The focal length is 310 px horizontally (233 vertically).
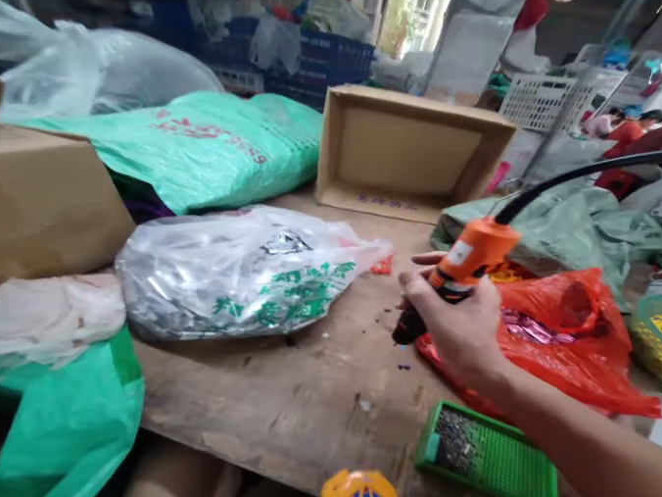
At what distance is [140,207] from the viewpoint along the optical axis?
0.616 metres

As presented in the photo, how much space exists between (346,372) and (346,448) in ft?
0.358

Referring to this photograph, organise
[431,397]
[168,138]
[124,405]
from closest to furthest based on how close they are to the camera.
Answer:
[124,405], [431,397], [168,138]

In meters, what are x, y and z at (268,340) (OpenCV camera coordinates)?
(-0.087, 0.172, 0.442)

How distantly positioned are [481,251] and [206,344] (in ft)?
1.286

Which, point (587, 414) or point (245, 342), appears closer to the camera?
point (587, 414)

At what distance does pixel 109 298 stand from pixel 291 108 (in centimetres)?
94.9

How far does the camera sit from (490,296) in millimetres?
245

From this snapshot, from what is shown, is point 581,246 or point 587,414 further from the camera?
point 581,246

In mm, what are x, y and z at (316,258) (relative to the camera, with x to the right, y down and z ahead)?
(-20, 22, 489)

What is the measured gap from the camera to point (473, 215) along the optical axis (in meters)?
0.563

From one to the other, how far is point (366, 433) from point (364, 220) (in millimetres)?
591

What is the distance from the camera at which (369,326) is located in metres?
0.489

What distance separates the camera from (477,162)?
753 mm

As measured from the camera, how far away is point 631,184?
261.8cm

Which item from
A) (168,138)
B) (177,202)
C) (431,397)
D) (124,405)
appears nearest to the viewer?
(124,405)

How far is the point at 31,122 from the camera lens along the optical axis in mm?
665

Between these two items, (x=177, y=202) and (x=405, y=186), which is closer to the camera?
(x=177, y=202)

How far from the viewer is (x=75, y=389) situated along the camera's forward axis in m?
0.357

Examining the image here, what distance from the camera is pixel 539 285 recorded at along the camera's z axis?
404 mm

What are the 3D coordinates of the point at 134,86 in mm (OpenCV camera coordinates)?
(-464, -513, 846)

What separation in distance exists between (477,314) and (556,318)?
0.882 feet

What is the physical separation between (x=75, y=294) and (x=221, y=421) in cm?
26.5
